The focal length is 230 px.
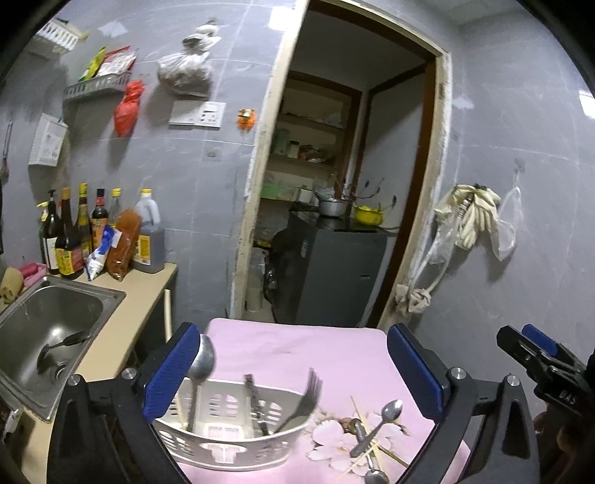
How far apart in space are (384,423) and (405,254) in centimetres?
80.3

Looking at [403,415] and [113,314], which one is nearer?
[403,415]

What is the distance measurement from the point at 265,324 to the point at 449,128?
1082mm

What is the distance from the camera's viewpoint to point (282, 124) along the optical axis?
1.807 metres

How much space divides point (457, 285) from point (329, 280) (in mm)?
708

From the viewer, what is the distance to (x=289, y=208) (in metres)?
2.017

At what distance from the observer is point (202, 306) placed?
0.803 m

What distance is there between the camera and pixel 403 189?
1.240m

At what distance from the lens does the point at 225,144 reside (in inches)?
24.55

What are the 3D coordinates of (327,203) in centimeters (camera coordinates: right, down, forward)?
(21.9, -37.0, 148.0)

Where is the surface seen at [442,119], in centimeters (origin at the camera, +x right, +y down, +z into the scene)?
(65.5, -61.6, 71.2)

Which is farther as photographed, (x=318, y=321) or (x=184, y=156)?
(x=318, y=321)

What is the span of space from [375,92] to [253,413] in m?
2.210

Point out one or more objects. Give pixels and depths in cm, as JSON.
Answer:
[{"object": "large spoon", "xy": [201, 363], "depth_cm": 21.8}, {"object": "fork", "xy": [309, 398], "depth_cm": 21.5}]

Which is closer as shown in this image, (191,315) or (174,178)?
(174,178)

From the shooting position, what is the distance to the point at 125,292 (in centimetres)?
48.4

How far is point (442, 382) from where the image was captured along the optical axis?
0.059 meters

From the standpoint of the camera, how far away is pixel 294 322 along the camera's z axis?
1.367 m
